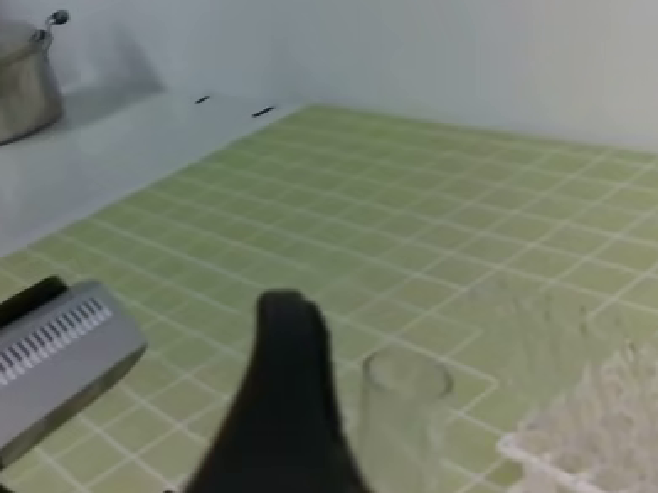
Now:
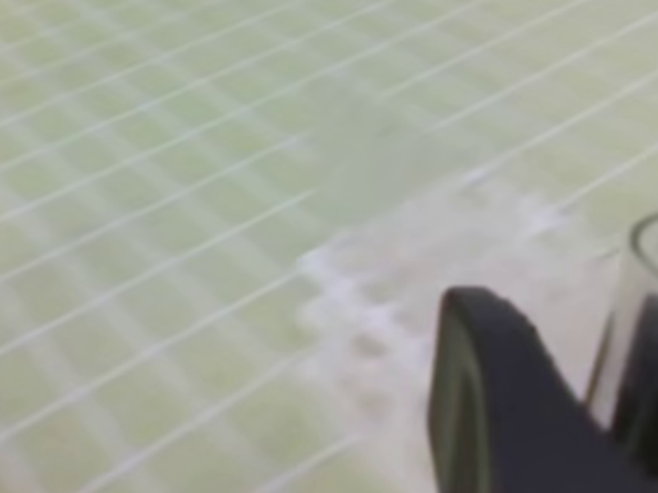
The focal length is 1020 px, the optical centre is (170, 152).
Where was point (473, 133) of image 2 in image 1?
[609, 327]
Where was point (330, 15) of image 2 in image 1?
[446, 245]
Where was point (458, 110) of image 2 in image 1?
[589, 308]
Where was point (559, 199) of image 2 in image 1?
out of view
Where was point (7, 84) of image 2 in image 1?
[175, 347]
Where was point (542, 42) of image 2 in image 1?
[646, 240]
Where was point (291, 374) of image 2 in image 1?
out of view
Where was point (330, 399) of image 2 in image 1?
out of view
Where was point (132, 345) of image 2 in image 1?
out of view
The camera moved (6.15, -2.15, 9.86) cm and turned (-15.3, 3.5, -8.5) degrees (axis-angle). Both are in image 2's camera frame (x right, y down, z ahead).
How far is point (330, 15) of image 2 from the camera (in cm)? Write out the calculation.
Same point in image 1: (446, 245)
Lens distortion: small
With the camera's turn undone = (446, 245) rotated by (15.3, -3.5, 8.5) degrees = (385, 7)
Disparity in x = 385 − 330 = 55 px
Pixels from centre = 385 − 170 = 215 px
Depth = (focal length × move right − pixels from centre × move ahead) ÷ disparity = (1020 × 6.15 − 215 × 9.86) ÷ 55 = (6273 − 2119.9) ÷ 55 = 4153.1 ÷ 55 = 75.5 cm
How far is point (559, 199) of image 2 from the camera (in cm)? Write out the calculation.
Same point in image 1: out of view, so can't triangulate
Depth ≈ 55.9 cm
